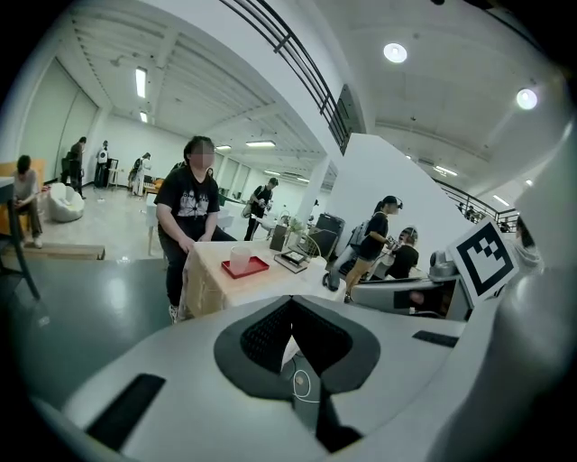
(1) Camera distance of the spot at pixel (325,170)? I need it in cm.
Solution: Maybe 309.5cm.
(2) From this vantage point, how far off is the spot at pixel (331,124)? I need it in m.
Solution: 2.804m.
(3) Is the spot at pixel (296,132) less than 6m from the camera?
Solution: yes
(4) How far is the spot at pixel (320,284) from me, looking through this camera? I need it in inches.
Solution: Roughly 24.9in from the viewpoint.
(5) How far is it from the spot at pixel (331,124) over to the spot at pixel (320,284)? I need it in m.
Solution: I'd say 3.707m.
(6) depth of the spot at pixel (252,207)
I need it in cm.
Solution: Maybe 268.2cm.
